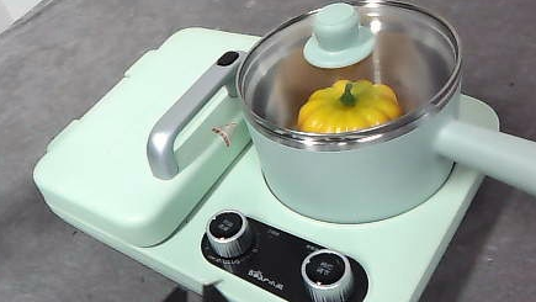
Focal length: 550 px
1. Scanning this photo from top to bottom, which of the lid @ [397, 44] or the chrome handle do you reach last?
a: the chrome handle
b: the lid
a
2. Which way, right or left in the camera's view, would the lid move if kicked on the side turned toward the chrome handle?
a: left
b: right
b
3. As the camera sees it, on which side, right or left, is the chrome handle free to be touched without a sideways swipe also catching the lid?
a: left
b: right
a
